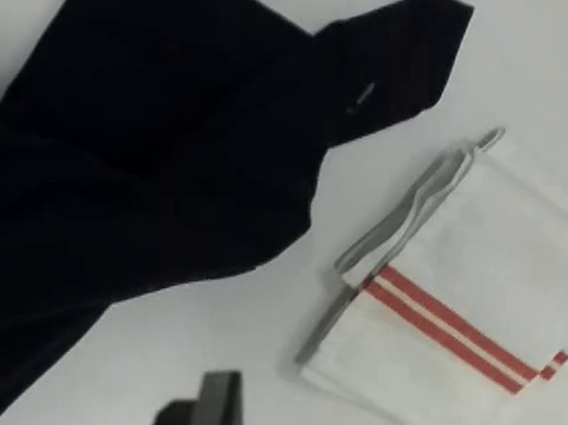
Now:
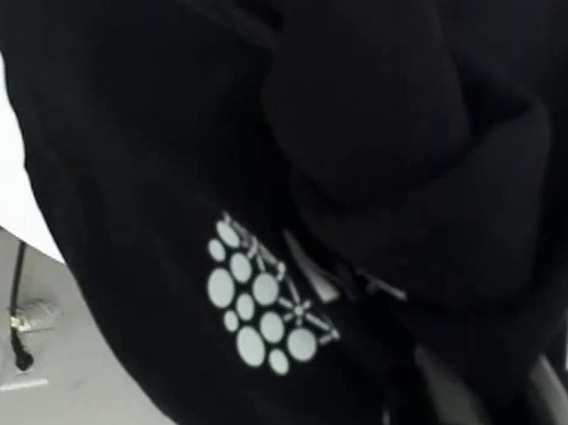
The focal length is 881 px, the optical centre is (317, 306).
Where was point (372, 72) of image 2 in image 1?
moved
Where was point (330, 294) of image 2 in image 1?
moved
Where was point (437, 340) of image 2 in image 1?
moved
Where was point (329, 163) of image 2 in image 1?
moved
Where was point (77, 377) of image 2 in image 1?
out of view
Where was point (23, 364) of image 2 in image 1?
out of view
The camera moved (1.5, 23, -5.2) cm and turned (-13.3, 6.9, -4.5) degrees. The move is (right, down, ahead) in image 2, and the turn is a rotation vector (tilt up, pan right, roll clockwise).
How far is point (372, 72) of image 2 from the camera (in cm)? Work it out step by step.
In image 1: it moved, so can't triangulate
Estimated depth ≈ 14.5 cm
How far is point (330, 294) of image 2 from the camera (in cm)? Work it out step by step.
In image 1: it moved, so can't triangulate
Estimated depth ≈ 16.8 cm
